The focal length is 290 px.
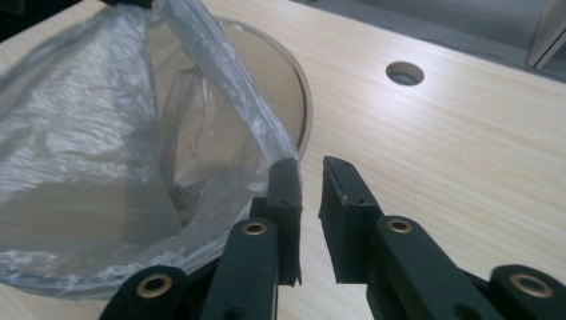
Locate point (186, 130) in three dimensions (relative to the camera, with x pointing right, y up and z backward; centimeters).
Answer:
(-6.2, 1.9, -18.7)

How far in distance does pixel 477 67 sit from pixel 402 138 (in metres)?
0.18

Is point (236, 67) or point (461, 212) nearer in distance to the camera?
point (236, 67)

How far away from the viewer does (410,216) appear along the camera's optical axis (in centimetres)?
27.4

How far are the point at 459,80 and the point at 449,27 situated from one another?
1.50 metres

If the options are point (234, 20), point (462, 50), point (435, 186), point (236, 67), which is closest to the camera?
point (236, 67)

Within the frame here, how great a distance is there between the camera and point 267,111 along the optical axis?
14.3cm

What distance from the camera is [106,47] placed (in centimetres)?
18.0

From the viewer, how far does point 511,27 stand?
154.8 cm

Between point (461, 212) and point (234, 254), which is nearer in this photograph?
point (234, 254)

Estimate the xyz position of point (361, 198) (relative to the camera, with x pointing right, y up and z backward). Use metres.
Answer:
(0.021, -0.010, -0.078)

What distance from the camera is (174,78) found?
0.595 ft

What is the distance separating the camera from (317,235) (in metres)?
0.27

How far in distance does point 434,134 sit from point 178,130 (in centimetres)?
28.0

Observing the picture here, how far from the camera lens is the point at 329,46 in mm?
426

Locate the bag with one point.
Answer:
[80, 100]

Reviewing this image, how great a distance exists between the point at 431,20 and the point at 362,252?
1905mm

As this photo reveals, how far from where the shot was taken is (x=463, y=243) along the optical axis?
25.9 cm
